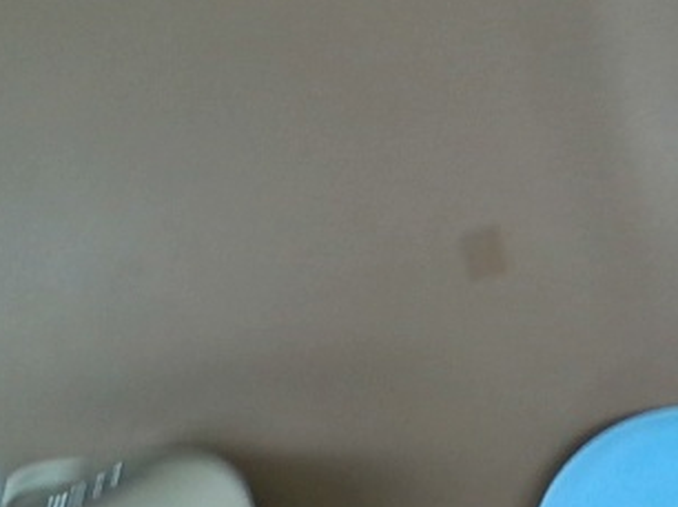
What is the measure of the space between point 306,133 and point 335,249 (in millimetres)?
72

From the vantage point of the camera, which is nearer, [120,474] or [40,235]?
[120,474]

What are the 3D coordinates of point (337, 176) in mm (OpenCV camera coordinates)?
(1, -46, 540)

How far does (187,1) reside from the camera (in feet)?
1.83

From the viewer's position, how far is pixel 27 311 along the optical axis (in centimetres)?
58.3

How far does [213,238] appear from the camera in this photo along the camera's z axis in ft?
1.83

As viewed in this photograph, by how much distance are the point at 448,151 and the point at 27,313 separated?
291 millimetres

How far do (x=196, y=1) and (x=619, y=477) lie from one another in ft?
1.28

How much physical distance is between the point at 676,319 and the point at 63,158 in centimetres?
39.5

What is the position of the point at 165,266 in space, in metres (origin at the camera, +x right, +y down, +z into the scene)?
(-0.108, 0.010, 0.564)

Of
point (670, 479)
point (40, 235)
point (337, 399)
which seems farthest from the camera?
point (40, 235)

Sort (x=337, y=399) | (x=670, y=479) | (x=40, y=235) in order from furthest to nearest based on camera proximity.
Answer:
(x=40, y=235) → (x=337, y=399) → (x=670, y=479)

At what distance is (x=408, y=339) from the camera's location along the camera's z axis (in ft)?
1.75

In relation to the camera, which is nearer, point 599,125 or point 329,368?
point 599,125

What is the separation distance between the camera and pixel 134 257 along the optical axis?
56.8 centimetres

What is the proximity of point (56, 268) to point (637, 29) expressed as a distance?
0.39 m

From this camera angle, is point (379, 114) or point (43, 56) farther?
point (43, 56)

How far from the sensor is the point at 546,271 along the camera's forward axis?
51.5 centimetres

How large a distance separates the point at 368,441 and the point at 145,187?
0.698ft

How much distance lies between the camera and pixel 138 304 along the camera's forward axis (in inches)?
22.36

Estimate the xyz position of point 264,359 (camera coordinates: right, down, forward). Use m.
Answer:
(-0.046, 0.068, 0.552)

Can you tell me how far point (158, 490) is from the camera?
47.9cm

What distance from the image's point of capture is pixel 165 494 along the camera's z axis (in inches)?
18.70
